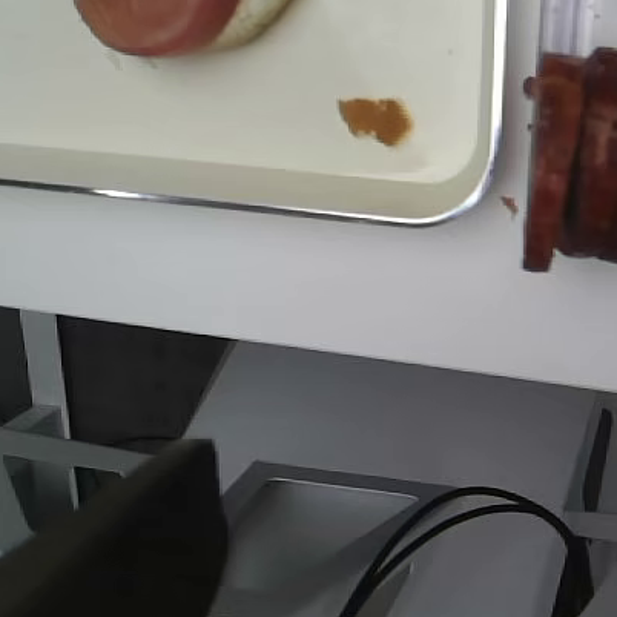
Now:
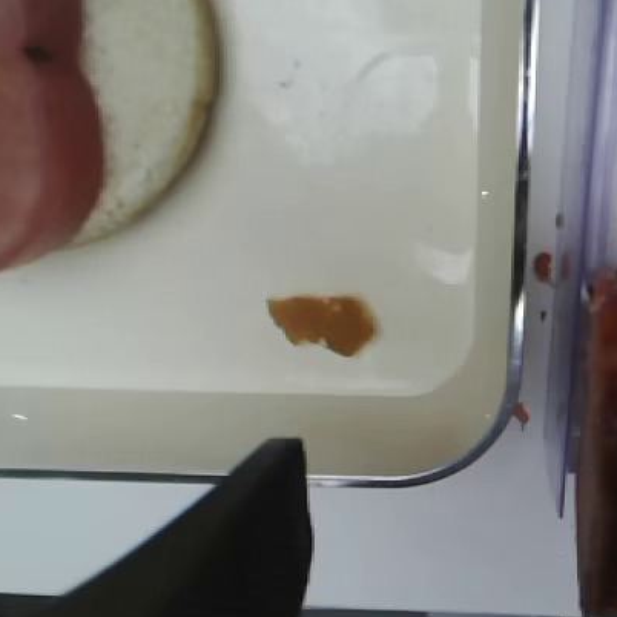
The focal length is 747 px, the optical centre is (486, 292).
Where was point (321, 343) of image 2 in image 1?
[372, 134]
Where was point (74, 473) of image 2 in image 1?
[204, 200]
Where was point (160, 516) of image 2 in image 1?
[255, 266]
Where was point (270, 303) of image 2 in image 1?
[339, 102]
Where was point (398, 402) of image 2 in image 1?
[422, 184]
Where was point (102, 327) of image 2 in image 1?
[229, 115]
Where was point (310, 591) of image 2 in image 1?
[354, 336]
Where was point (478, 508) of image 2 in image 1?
[476, 278]
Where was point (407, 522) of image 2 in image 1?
[425, 285]
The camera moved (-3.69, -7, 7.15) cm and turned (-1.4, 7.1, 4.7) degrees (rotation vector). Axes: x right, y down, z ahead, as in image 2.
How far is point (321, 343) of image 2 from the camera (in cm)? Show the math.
Match in image 1: (372, 134)
Lens distortion: small
Without the rotation = (372, 134) rotated by (1.4, -7.1, -4.7) degrees = (260, 124)
Disparity in y = 124 - 343 = -219 px
Pixels from centre = 124 - 292 = -168 px
Depth = (focal length * move down - pixels from centre * move ahead) / disparity = (747 * (-7) - (-168) * 7.15) / (-219) = (-5229 - (-1201.2)) / (-219) = -4027.8 / (-219) = 18.4 cm
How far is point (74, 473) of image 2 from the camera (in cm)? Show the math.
Match in image 1: (204, 200)
Lens distortion: small
Without the rotation = (204, 200) rotated by (1.4, -7.1, -4.7) degrees = (83, 204)
Disparity in y = 204 - 473 = -269 px
Pixels from centre = 204 - 292 = -88 px
Depth = (focal length * move down - pixels from centre * move ahead) / disparity = (747 * (-7) - (-88) * 7.15) / (-269) = (-5229 - (-629.2)) / (-269) = -4599.8 / (-269) = 17.1 cm
